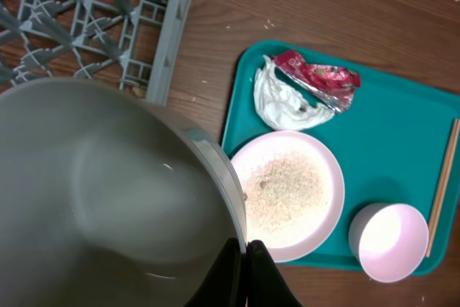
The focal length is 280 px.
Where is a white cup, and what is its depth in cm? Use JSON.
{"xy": [389, 226], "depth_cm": 44.5}
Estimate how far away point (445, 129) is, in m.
0.46
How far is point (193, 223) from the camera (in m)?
0.14
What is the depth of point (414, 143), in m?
0.45
